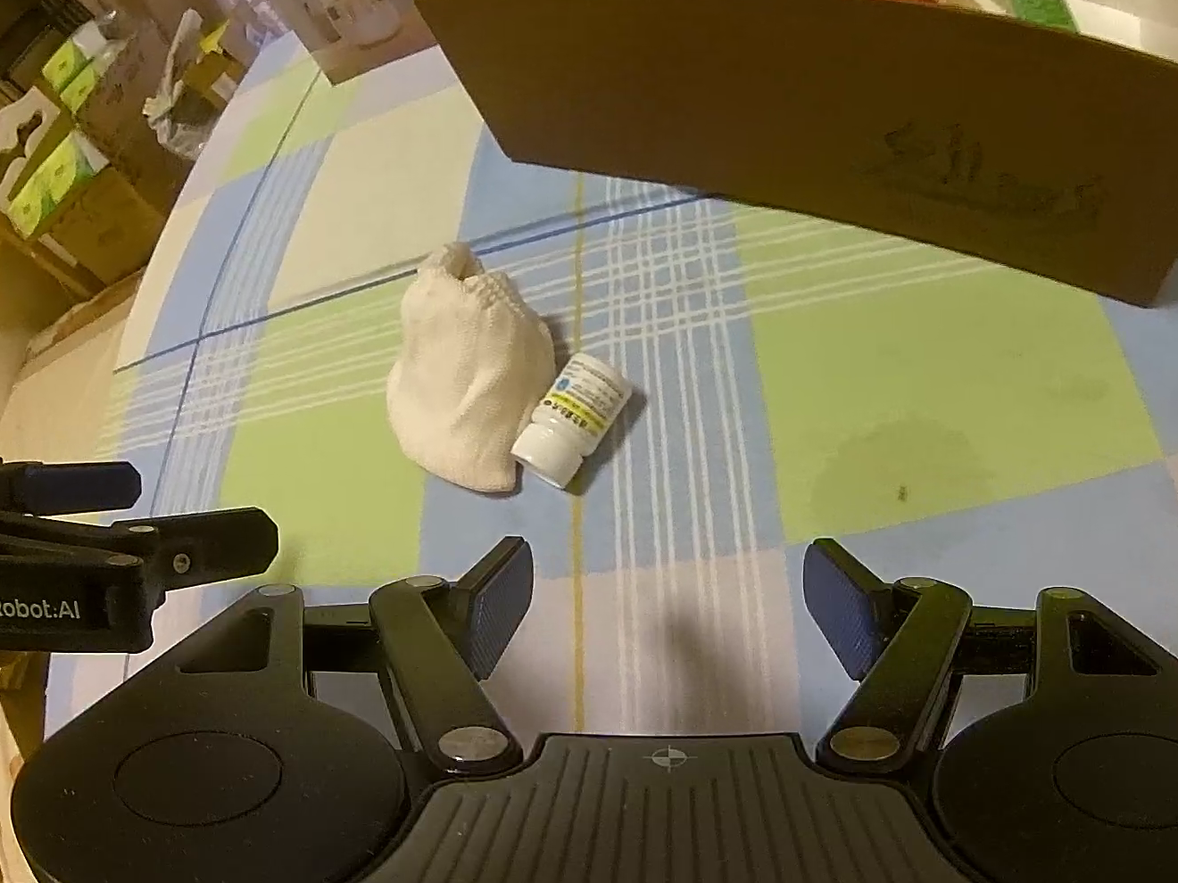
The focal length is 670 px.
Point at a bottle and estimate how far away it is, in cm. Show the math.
Position in the image: (572, 417)
Edge pixels: (534, 474), (610, 365)
Size in pixels = √((610 - 534)² + (474 - 365)²) = 133 px
Real size ≈ 4.9 cm
Depth = focal length · real size / size in pixels = 670 · 4.9 / 133 = 24.7 cm
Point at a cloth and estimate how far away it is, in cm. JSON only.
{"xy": [463, 376], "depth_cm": 24.7}
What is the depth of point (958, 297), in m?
0.25
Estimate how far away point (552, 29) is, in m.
0.24
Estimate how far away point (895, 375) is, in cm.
24.2
